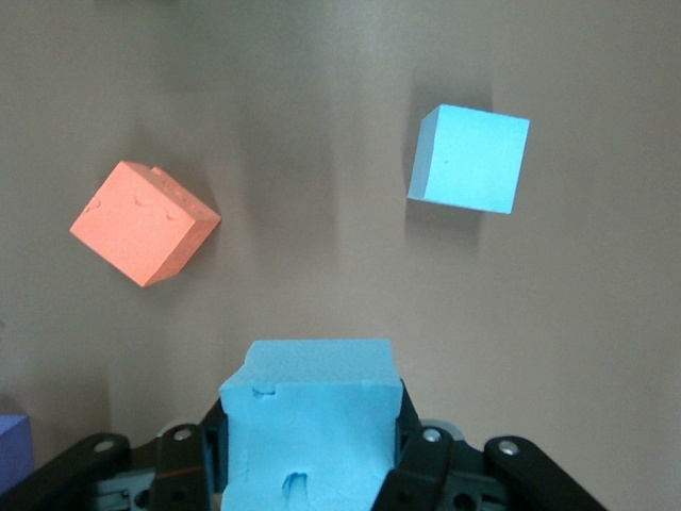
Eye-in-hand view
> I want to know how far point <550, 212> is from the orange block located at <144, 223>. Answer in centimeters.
31 cm
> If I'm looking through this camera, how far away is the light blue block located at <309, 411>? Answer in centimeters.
13 cm
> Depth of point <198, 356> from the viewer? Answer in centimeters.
34 cm
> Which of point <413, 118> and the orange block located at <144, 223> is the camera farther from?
point <413, 118>
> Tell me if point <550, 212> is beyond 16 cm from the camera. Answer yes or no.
yes
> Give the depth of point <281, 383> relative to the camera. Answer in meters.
0.13 m
